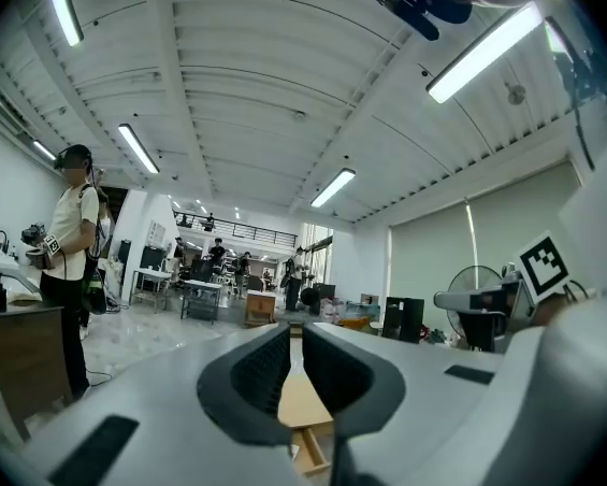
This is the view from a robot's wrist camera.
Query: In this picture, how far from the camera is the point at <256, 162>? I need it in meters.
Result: 2.427
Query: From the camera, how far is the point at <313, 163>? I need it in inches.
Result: 92.8
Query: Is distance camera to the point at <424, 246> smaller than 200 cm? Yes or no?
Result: no
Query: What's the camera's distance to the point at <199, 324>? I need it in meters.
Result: 2.589
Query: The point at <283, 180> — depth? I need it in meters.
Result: 2.871
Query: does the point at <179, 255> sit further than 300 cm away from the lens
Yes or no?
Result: yes
